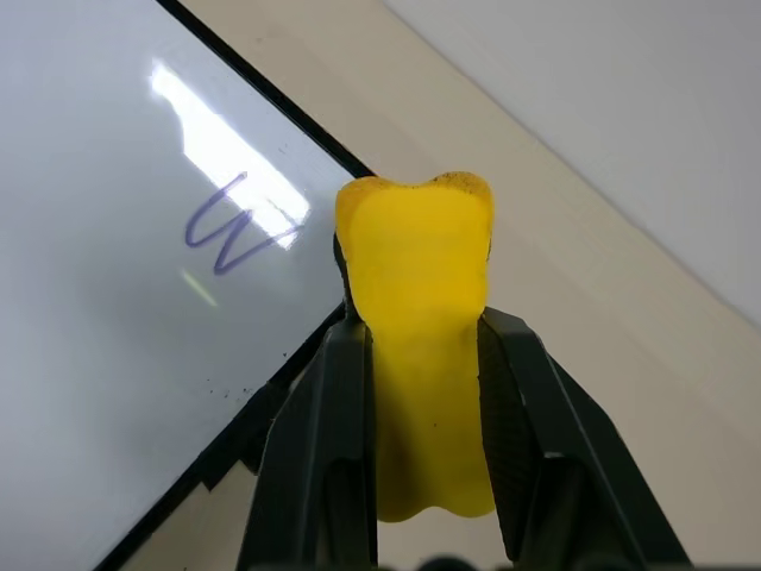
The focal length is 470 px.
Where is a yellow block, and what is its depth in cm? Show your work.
Position in the image: (413, 240)
Edges: (413, 185), (431, 506)
Size in the image = sqrt((431 - 413)**2 + (506 - 185)**2) = 322 px
Physical size ~ 6.5 cm
Depth = focal length * physical size / size in the image = 470 * 6.5 / 322 = 9.5 cm
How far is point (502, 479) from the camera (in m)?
0.076
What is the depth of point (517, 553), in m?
0.072
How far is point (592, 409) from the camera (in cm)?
6.9
